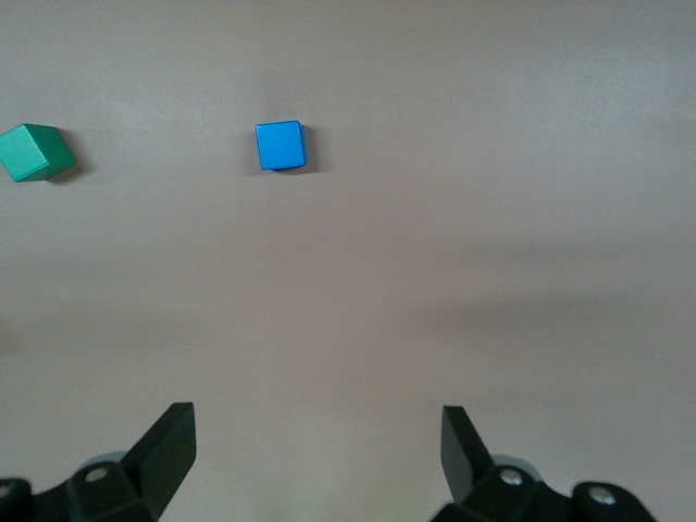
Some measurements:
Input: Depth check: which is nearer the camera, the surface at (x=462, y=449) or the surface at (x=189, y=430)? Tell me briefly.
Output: The surface at (x=462, y=449) is nearer the lens.
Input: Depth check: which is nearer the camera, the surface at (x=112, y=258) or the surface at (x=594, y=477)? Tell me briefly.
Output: The surface at (x=112, y=258) is nearer the lens.
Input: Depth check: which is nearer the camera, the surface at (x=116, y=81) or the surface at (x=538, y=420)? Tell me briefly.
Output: The surface at (x=116, y=81) is nearer the lens.
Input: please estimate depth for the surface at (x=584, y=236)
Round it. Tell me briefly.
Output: 21 in from the camera.
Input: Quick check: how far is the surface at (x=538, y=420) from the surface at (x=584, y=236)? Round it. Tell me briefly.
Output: Close to 11 in.
